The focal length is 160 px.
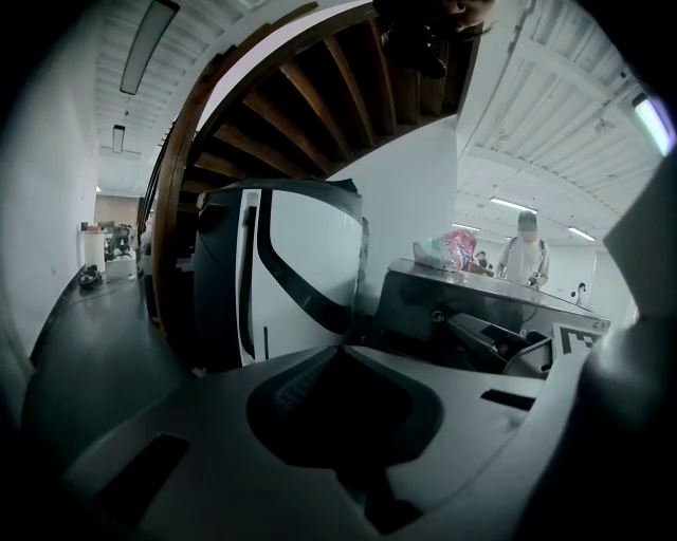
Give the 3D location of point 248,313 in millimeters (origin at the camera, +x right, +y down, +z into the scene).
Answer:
(-301, 150, 491)

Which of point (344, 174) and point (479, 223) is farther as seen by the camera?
point (479, 223)

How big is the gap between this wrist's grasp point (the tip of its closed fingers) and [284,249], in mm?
406

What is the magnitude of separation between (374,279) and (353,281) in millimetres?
1225

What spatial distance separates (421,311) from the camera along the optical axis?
0.691 feet

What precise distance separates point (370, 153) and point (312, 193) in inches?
64.34

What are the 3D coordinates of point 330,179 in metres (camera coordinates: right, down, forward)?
(-0.079, -1.069, 1.755)

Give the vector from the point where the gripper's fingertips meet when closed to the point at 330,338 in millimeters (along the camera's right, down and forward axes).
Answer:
(-31, 189, 418)

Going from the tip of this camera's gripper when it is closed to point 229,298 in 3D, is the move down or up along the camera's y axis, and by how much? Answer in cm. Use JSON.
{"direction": "down", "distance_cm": 5.2}

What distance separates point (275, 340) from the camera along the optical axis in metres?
0.495

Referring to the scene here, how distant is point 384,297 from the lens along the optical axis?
0.866 feet

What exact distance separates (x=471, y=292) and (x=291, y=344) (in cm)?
51.5

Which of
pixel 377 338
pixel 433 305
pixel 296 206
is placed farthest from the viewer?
pixel 296 206

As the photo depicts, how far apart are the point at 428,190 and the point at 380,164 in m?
0.606

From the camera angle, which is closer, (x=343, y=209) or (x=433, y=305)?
(x=433, y=305)

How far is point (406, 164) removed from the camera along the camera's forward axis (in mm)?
1489

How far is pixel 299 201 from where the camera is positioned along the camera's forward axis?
1.457 ft

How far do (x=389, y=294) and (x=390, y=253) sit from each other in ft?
4.947

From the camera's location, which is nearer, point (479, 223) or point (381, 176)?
point (381, 176)

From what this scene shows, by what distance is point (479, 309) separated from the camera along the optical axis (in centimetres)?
17.2

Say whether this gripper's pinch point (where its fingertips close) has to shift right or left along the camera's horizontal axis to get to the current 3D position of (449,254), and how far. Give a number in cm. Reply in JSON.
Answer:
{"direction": "right", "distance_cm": 36.0}

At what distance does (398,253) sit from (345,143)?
1.294m

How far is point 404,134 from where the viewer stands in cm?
141.8

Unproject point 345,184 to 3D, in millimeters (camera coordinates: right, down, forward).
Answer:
(34, -354, 623)

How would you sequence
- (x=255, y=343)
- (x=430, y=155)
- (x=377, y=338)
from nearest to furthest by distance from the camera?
(x=377, y=338)
(x=255, y=343)
(x=430, y=155)

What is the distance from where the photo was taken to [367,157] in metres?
1.599

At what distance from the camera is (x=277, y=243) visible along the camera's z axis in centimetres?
46.1
